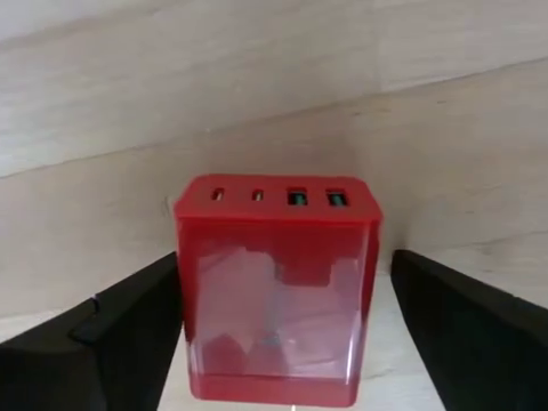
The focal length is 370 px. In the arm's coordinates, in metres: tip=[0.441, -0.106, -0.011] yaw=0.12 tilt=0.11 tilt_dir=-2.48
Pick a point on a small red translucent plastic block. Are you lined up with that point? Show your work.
Small red translucent plastic block: at (277, 290)
Where the gripper would land: (297, 266)
Offset right in the image ~ -0.004 m
Offset up in the image ~ 0.010 m, ignoring height (the point only appears below the landing spot because of the viewpoint)
Image right, in the arm's axes = (cos(yaw), sin(yaw)) = (cos(0.12), sin(0.12)) = (0.993, 0.120)
Image up, in the arm's axes = (-sin(yaw), cos(yaw)) = (-0.120, 0.993)
Move = offset right * image right + offset up * image up = -0.004 * (0.993, 0.120) + 0.010 * (-0.120, 0.993) = (-0.005, 0.009) m
New position = tip + move = (0.441, -0.106) + (-0.005, 0.009) = (0.436, -0.097) m
Distance to move = sqrt((-0.005)**2 + 0.009**2) = 0.010 m
Lined up (within 0.02 m)? 0.010 < 0.02, so yes
